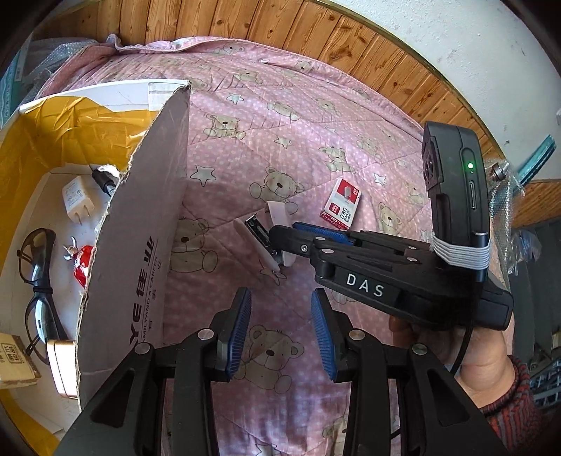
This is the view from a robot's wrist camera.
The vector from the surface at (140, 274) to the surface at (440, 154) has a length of 16.5 cm.
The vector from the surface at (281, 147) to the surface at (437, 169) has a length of 23.4 cm.
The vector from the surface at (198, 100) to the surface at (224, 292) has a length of 29.4 cm.
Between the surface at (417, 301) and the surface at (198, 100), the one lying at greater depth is the surface at (198, 100).
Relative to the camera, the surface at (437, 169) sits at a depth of 8.3 cm.
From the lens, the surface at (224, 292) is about 18.4 cm away.
